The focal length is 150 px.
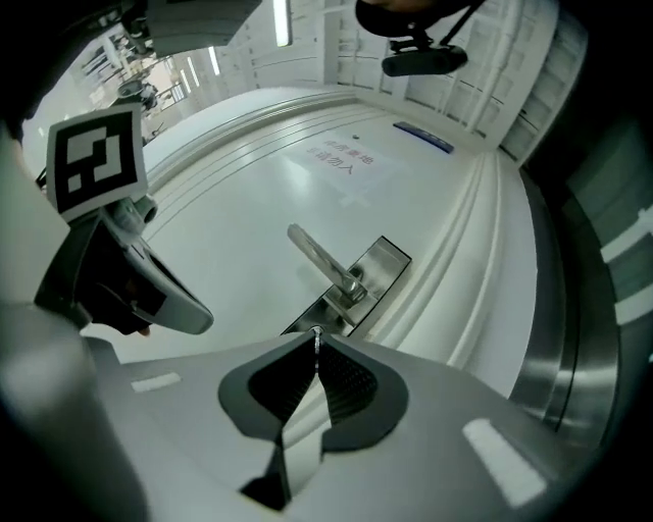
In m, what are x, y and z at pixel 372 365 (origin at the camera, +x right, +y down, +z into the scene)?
(0.025, 0.056, 0.068)

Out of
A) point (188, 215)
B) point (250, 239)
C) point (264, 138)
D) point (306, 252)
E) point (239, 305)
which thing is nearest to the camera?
point (306, 252)

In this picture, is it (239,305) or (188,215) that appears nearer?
(239,305)

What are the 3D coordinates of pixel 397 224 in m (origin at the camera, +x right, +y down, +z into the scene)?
(0.145, -0.065, 0.288)

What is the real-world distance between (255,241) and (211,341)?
0.621ft

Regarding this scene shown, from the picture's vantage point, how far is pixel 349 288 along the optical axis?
168mm

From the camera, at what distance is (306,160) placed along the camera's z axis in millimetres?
400

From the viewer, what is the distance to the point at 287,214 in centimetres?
30.4

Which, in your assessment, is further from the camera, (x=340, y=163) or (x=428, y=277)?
(x=340, y=163)

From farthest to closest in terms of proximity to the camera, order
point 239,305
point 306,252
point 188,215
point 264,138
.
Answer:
point 264,138 > point 188,215 > point 239,305 > point 306,252

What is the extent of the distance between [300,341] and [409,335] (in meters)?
0.150

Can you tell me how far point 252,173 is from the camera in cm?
38.1

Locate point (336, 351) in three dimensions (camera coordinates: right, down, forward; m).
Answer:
(0.007, 0.057, 0.085)

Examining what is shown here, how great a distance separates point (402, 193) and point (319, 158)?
0.252 meters

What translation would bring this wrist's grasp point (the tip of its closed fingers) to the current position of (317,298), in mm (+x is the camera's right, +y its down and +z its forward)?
(-3, 9, 120)

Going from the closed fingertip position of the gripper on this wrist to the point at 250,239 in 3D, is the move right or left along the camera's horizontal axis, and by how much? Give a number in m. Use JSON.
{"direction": "left", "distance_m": 0.136}

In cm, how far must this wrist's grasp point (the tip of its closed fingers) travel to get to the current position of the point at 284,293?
13.6

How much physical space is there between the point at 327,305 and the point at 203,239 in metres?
0.296

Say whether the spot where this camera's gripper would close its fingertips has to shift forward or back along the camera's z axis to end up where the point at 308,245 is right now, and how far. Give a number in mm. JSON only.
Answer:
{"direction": "forward", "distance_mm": 83}

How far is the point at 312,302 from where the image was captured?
0.224 m

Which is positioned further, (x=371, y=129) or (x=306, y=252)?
(x=371, y=129)

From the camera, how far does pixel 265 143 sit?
1.570 ft

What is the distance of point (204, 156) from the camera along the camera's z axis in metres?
0.480

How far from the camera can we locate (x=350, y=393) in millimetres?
73

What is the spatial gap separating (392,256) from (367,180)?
0.699 ft

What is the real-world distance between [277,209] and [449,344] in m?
0.370

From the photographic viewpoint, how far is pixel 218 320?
20.9 centimetres
